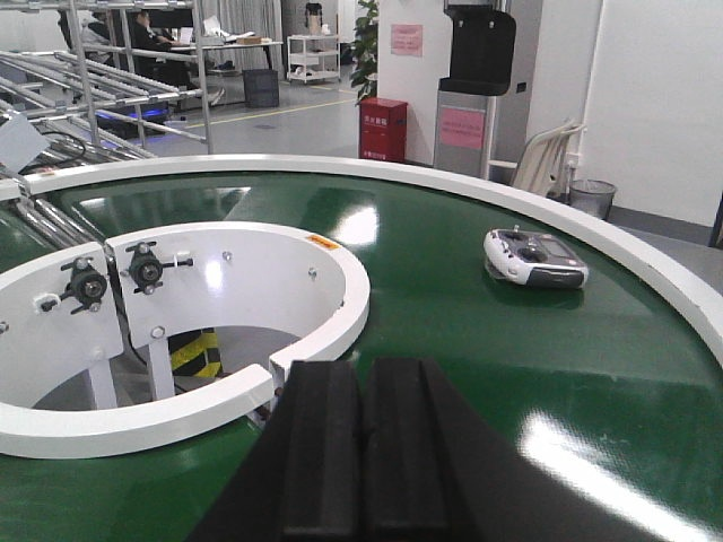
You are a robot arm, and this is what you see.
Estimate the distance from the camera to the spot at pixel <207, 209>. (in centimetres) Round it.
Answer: 130
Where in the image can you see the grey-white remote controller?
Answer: <537, 258>
